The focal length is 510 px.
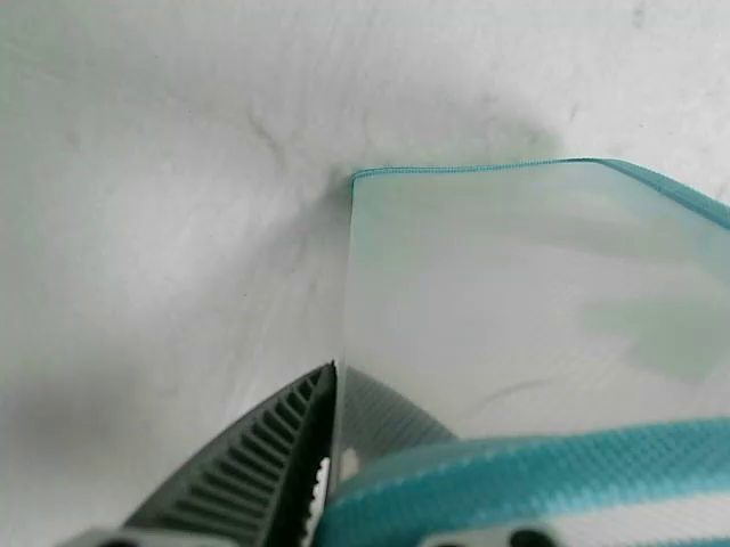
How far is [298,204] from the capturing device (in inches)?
10.20

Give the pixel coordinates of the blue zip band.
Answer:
(537, 466)

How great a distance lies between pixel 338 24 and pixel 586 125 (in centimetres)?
13.3

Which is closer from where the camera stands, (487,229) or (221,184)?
(487,229)

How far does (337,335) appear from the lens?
0.27 metres

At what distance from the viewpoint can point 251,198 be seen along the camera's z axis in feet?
0.85

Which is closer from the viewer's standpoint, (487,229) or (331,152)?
(487,229)

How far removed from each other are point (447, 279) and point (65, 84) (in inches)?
8.21

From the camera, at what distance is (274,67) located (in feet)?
0.83

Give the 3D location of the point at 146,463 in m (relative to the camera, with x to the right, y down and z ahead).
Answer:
(-0.114, 0.099, 0.271)

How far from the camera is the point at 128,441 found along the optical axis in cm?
26.9

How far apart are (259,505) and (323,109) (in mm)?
219

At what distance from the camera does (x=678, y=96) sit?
25.9 centimetres

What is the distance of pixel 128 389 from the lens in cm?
26.6

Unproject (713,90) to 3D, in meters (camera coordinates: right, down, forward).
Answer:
(0.176, -0.093, 0.259)

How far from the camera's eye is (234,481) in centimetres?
6.9

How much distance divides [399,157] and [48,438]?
0.761ft
